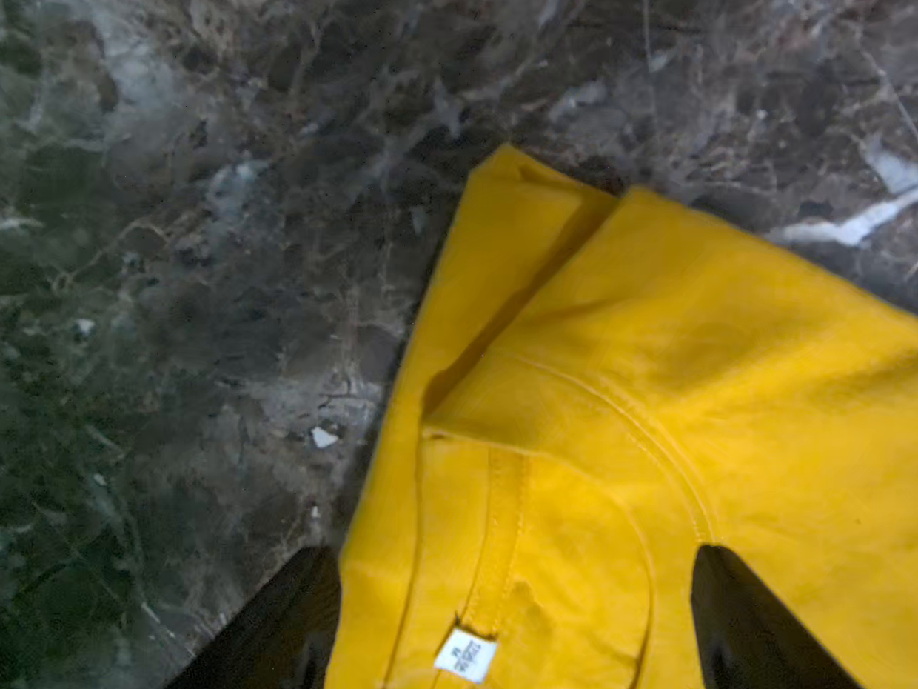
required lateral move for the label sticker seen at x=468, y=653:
left
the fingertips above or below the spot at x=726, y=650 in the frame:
above
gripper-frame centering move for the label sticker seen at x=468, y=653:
1.2 centimetres to the left, 6.1 centimetres down
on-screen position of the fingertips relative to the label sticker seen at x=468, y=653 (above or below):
above
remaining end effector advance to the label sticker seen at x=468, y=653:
1.8 centimetres
